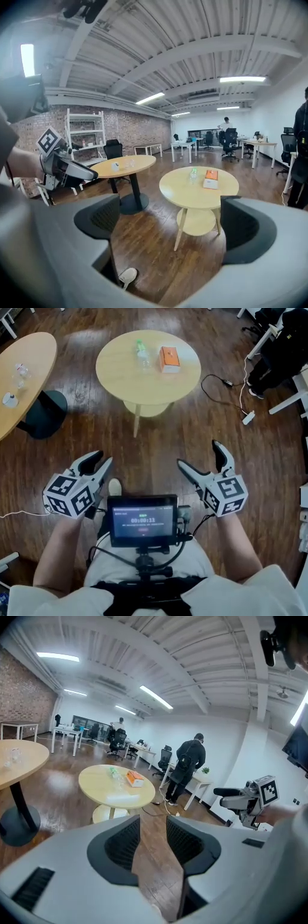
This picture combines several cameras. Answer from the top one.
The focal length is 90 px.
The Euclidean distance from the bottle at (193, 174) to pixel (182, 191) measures 0.19 m.
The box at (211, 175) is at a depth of 0.50 m.
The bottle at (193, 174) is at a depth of 0.65 m.
